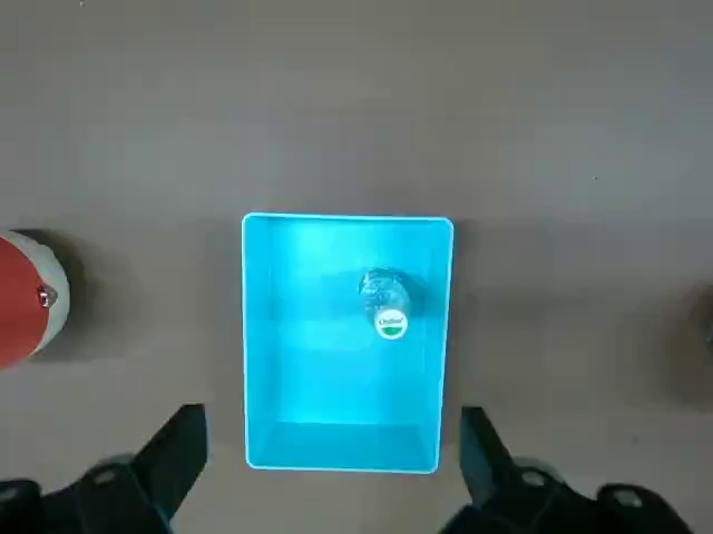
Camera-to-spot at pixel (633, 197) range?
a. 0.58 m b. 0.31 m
a.
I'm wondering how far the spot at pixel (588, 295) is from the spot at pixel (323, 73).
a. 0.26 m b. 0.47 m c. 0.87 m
b.
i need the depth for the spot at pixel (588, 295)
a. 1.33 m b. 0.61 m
b.
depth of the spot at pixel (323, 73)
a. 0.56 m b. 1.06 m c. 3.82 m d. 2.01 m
a.
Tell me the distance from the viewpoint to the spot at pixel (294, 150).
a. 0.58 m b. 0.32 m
a.
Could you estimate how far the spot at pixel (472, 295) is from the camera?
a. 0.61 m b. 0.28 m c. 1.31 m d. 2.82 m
a.
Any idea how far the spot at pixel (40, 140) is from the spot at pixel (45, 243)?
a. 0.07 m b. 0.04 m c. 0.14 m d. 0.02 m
c.
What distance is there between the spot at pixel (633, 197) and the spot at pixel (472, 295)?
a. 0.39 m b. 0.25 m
b.
